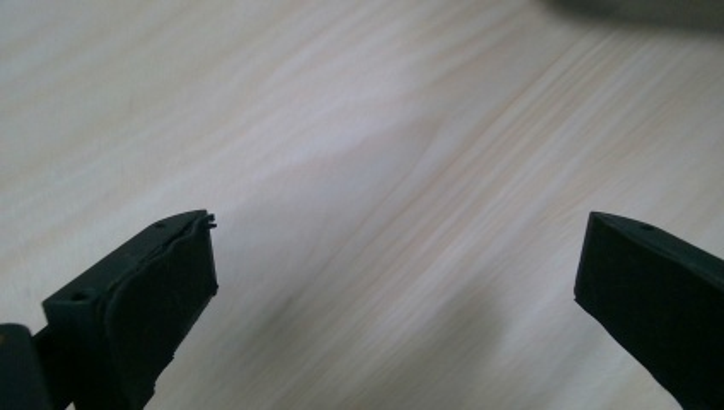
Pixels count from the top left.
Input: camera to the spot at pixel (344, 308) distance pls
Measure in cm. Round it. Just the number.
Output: 12
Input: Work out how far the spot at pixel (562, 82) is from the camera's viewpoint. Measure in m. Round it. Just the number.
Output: 0.16
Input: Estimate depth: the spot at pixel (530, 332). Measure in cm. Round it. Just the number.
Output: 12
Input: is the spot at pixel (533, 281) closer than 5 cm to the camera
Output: Nope.
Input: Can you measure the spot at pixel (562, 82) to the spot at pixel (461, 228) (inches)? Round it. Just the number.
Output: 3
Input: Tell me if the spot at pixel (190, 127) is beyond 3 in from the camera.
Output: Yep.
